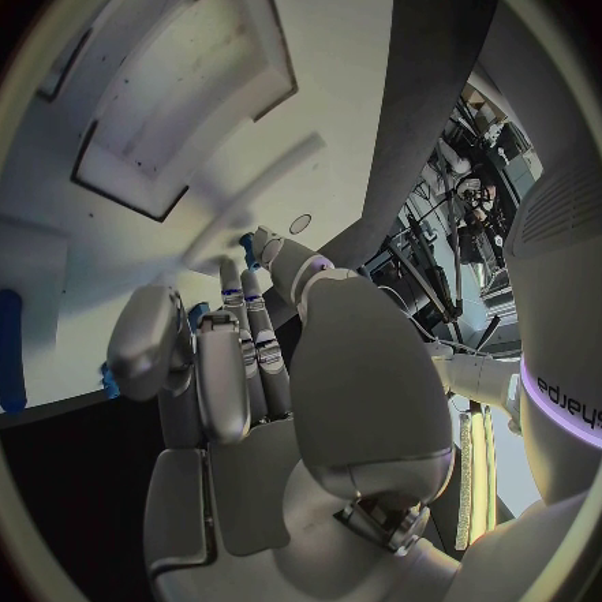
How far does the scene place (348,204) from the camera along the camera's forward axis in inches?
7.58

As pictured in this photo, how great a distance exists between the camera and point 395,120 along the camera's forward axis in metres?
0.115

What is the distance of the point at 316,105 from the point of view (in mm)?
75

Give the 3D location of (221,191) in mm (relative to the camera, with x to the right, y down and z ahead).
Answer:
(-43, -48, 89)

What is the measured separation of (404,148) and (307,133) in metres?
0.140

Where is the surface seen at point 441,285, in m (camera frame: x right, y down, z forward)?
(0.530, -0.050, 0.578)

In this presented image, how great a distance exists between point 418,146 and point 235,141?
21.2cm

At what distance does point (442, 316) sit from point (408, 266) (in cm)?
21.4

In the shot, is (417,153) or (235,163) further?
(417,153)

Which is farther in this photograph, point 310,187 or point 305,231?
point 305,231

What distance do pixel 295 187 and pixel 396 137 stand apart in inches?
4.43

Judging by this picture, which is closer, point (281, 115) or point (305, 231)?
point (281, 115)

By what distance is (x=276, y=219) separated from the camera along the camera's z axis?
0.134 metres

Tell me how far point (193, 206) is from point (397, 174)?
235 millimetres

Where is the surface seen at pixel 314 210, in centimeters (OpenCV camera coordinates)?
(1.2, -6.5, 15.8)

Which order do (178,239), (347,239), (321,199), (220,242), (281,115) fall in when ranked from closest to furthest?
(281,115)
(178,239)
(220,242)
(321,199)
(347,239)

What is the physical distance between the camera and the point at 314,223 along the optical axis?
179mm

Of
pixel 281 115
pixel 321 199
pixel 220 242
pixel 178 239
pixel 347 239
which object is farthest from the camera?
pixel 347 239

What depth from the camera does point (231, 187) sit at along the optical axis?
0.091 meters

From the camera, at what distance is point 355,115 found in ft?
0.304

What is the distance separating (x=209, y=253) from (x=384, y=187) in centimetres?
21.9

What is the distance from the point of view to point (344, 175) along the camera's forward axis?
142 millimetres

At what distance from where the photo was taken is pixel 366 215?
264 mm
